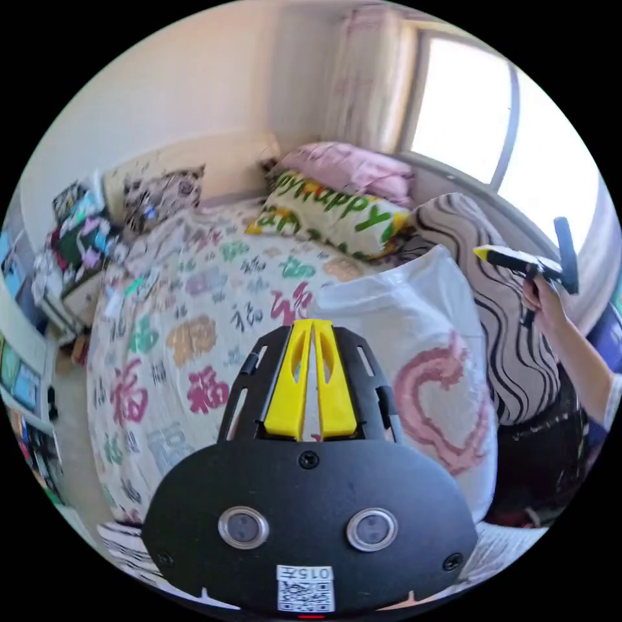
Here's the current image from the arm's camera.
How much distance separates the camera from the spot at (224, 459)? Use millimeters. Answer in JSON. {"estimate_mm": 43}
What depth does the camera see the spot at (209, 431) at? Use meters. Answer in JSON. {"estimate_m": 0.352}
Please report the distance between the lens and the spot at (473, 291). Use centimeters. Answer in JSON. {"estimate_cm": 54.6}
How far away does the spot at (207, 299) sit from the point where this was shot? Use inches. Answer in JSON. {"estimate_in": 23.7}
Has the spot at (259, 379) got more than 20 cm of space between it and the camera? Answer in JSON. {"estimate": false}
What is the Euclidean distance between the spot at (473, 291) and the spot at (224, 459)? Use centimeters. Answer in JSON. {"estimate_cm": 83.6}
